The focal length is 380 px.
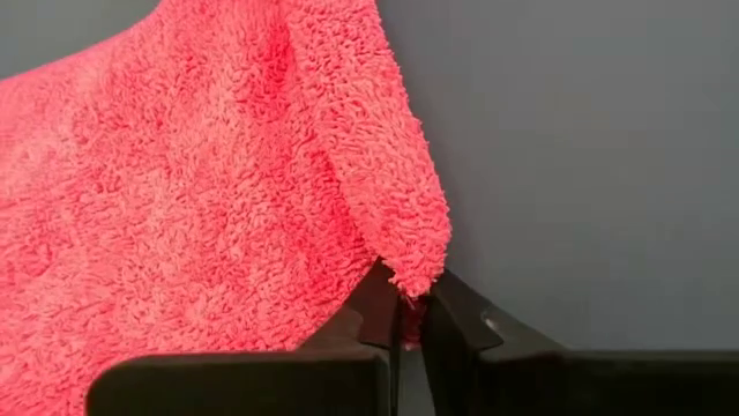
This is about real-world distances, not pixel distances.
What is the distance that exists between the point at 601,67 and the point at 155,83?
15.9 centimetres

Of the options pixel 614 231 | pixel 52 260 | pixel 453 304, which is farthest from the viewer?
pixel 52 260

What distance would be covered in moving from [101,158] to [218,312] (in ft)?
0.273

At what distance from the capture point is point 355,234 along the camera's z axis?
114 mm

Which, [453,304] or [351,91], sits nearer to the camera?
[453,304]

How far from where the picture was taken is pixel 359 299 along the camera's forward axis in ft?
0.255

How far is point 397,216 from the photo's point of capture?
0.099 m

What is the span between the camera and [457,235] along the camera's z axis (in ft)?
0.358

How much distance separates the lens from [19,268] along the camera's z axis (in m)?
0.140

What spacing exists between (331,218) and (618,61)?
0.099 meters

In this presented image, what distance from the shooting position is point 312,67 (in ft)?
0.377

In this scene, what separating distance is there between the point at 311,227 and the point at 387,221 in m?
0.030

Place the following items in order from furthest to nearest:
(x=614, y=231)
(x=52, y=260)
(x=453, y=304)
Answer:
1. (x=52, y=260)
2. (x=614, y=231)
3. (x=453, y=304)

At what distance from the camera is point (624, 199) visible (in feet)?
0.337

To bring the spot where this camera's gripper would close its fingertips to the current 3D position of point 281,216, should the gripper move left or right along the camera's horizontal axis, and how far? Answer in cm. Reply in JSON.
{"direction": "left", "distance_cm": 4.0}

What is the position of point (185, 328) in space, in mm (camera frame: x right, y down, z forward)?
(-60, 37, 119)

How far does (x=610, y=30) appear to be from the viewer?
0.377 ft

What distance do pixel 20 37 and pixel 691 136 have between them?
0.261m

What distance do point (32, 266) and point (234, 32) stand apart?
0.384 feet

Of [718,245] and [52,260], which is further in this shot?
[52,260]

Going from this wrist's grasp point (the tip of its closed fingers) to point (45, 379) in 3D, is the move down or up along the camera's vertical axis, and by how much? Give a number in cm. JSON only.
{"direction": "down", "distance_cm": 3.6}

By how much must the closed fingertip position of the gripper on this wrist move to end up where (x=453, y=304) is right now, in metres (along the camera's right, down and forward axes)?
(0.006, 0.000, -0.034)

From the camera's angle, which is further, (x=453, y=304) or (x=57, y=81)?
(x=57, y=81)

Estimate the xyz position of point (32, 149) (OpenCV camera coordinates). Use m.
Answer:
(-0.140, -0.026, 0.152)

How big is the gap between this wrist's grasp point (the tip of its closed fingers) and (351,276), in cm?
1.6

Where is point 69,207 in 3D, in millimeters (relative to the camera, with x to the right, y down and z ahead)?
(-117, -2, 143)

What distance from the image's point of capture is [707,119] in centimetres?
10.3
